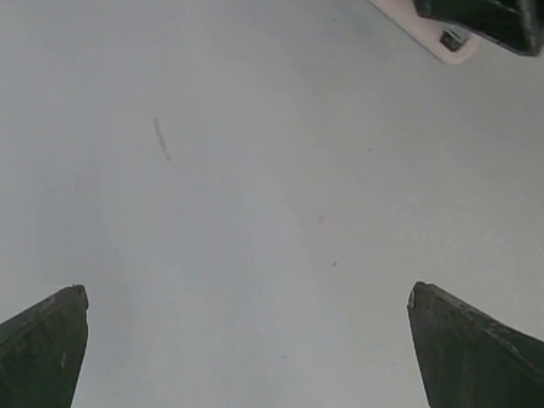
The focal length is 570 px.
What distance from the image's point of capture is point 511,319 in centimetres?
33.5

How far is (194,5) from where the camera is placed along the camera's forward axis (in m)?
0.332

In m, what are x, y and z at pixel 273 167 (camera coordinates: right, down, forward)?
(0.001, -0.021, 0.327)

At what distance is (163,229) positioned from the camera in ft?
1.037

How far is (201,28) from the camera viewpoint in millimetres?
331

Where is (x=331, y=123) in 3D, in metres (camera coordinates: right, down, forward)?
(0.034, -0.047, 0.334)

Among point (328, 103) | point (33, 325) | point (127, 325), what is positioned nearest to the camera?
point (33, 325)

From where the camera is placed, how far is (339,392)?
319mm

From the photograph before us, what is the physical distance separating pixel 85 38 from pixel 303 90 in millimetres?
129

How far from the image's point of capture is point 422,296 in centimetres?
14.4

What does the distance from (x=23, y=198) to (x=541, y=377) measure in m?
0.287

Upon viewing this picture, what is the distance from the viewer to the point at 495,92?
348 millimetres

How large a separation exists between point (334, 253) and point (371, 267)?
2.4 cm

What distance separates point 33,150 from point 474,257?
0.858ft

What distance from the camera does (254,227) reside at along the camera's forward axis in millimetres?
322

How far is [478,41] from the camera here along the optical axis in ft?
1.130

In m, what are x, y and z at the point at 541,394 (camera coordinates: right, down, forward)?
(0.041, 0.029, 0.086)

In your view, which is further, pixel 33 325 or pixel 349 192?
pixel 349 192

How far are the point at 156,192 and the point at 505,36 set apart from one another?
0.195 meters

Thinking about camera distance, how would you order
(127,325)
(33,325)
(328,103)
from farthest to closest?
(328,103), (127,325), (33,325)

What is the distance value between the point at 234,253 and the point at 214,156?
0.185ft

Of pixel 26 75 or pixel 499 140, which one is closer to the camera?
pixel 26 75

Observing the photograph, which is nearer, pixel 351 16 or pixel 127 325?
pixel 127 325
